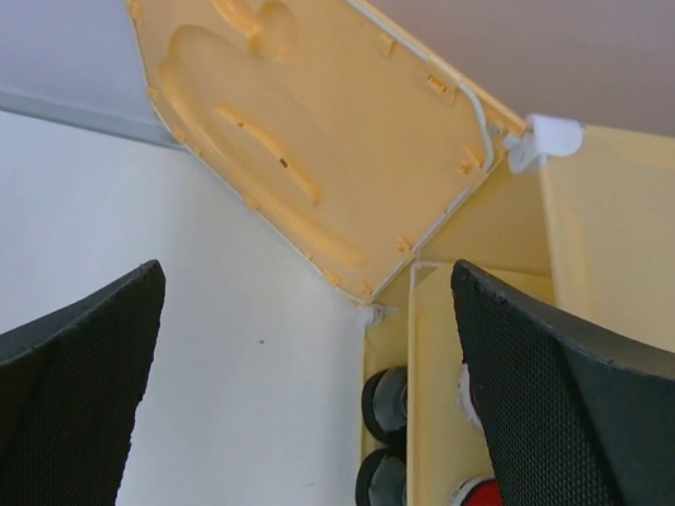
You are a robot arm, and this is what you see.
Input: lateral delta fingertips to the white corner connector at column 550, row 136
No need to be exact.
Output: right 4 in
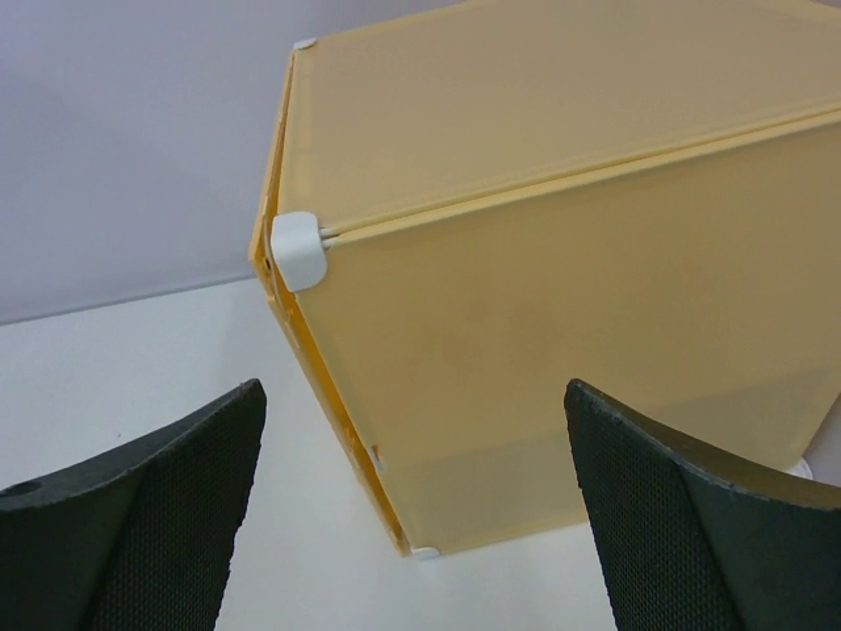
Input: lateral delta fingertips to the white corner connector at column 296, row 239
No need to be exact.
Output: left 2 in
